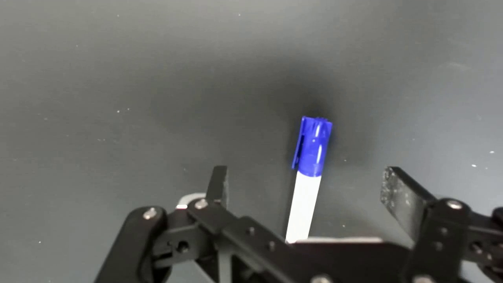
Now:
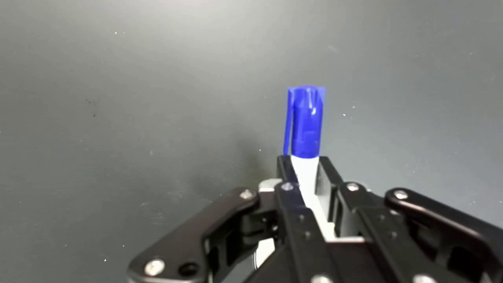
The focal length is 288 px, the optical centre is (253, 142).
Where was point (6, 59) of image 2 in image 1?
[10, 167]
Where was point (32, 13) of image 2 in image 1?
[11, 107]
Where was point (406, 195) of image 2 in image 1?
on the gripper
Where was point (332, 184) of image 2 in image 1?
on the gripper
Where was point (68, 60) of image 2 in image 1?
[76, 156]
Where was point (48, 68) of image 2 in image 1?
[59, 170]
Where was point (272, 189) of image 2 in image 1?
on the gripper
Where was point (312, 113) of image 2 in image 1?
moved
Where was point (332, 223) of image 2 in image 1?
moved
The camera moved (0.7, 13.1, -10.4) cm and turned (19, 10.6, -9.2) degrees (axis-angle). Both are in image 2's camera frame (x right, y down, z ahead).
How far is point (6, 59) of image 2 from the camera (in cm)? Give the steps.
Same point in image 1: (10, 167)
Lens distortion: small
Without the rotation = (10, 167) rotated by (-19, -10.6, 9.2) degrees = (-134, 229)
Disparity in y = 229 - 59 = 170 px
Pixels from centre = 229 - 142 = 87 px
Depth = (focal length * move down - pixels from centre * move ahead) / disparity = (288 * 13.1 - 87 * (-10.4)) / 170 = (3772.8 - (-904.8)) / 170 = 4677.6 / 170 = 27.5 cm
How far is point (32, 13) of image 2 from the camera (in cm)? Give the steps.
Same point in image 1: (11, 107)
Lens distortion: small
Without the rotation = (11, 107) rotated by (-19, -10.6, 9.2) degrees = (-92, 155)
Disparity in y = 155 - 13 = 142 px
Pixels from centre = 155 - 142 = 13 px
Depth = (focal length * move down - pixels from centre * move ahead) / disparity = (288 * 13.1 - 13 * (-10.4)) / 142 = (3772.8 - (-135.2)) / 142 = 3908 / 142 = 27.5 cm
